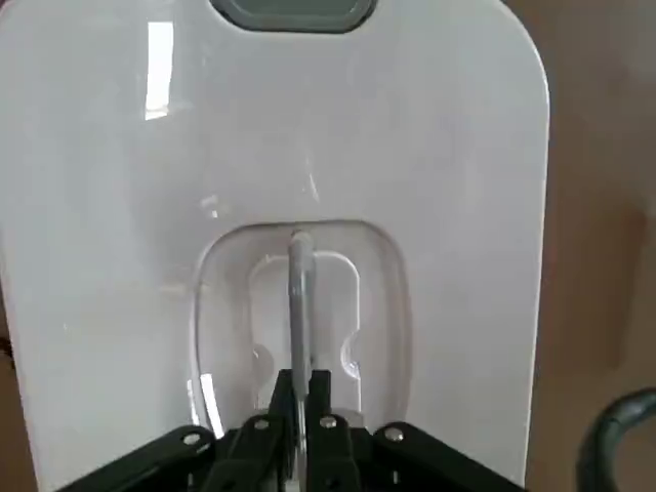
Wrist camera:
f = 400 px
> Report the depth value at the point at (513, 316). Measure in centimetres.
19.3 centimetres
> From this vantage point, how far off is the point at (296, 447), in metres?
0.130 metres
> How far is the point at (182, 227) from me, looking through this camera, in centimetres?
15.7 centimetres
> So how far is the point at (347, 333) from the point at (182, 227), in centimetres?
8.4 centimetres
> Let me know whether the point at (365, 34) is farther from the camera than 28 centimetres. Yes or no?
no
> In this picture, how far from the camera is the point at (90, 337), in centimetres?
15.6 centimetres
